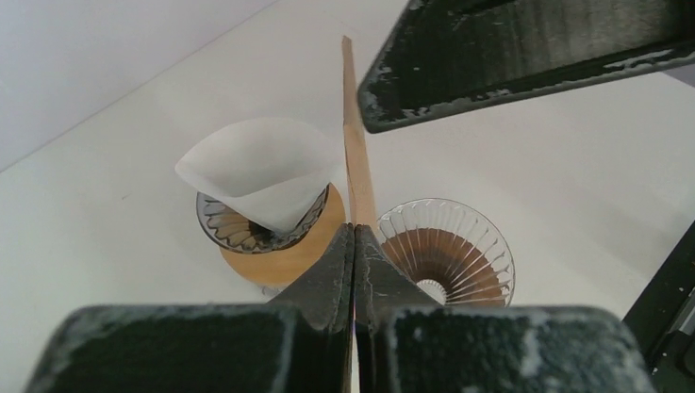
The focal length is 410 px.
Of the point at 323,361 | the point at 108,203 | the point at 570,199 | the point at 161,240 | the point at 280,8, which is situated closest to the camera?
the point at 323,361

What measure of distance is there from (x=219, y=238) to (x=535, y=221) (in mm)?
348

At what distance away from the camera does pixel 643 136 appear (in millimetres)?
502

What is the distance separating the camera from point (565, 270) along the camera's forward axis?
1.412 feet

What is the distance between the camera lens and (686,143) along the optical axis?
19.29 inches

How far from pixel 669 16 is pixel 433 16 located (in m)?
0.048

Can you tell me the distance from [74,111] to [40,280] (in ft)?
0.856

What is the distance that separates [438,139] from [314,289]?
475 millimetres

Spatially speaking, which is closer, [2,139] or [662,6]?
[662,6]

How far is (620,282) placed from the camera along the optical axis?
0.418 metres

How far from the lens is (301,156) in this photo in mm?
338

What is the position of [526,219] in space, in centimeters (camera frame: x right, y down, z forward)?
(20.9, 2.6, 46.5)

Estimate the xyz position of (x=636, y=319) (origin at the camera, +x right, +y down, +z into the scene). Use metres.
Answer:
(0.292, 0.125, 0.401)

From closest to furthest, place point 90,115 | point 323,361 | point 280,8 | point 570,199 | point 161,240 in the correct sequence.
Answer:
1. point 323,361
2. point 570,199
3. point 161,240
4. point 90,115
5. point 280,8

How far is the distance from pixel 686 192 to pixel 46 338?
0.750 m

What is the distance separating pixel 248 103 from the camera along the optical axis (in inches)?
24.02

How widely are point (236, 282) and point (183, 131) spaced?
25.7 cm

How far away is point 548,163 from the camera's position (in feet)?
1.634

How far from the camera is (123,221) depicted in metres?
0.529

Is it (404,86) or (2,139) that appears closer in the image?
(404,86)

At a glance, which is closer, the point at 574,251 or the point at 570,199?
the point at 574,251

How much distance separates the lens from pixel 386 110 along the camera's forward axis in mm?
104

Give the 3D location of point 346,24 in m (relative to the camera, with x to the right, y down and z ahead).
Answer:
(-0.001, -0.293, 0.679)
